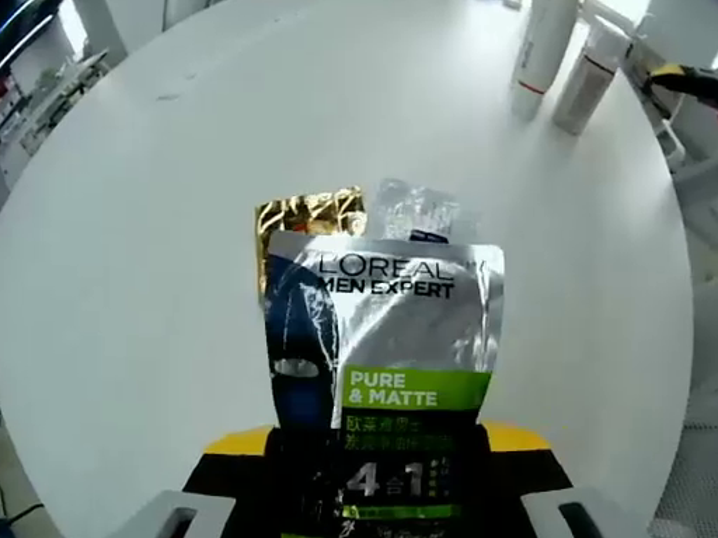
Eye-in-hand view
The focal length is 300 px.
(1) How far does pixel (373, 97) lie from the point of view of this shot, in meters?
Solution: About 0.22 meters.
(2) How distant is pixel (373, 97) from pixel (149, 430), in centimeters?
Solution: Best guess: 28 centimeters.
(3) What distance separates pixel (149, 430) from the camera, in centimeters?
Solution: Close to 12 centimeters.
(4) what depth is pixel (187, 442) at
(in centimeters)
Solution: Looks like 12 centimeters.
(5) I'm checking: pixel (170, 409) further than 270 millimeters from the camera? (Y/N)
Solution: N.
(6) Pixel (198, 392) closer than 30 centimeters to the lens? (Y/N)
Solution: Y.
